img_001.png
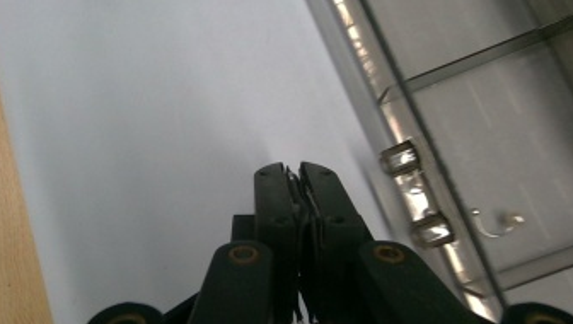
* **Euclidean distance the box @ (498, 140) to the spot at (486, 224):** 0.031 meters
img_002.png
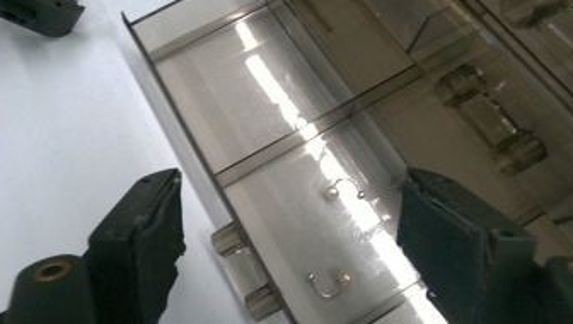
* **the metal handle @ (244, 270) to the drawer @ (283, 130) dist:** 0.062 meters
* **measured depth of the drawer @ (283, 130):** 0.166 meters
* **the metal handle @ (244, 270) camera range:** 0.145 meters
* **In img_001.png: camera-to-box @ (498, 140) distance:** 0.141 meters
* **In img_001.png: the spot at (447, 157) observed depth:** 0.140 meters
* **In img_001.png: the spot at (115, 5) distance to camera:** 0.153 meters
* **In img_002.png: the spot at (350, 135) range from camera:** 0.165 meters
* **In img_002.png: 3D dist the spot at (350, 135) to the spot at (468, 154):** 0.050 meters
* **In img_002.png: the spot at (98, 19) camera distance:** 0.183 meters
